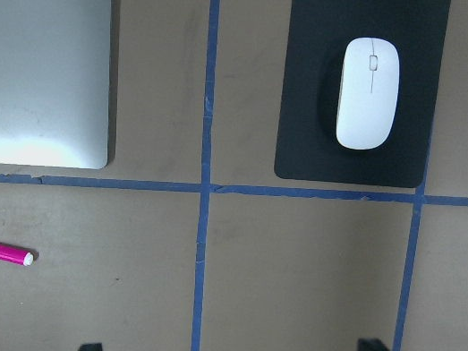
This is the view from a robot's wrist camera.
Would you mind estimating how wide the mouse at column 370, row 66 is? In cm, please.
Approximately 5.9 cm
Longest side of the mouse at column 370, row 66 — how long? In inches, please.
Approximately 4.4 in
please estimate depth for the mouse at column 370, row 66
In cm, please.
Approximately 41.7 cm
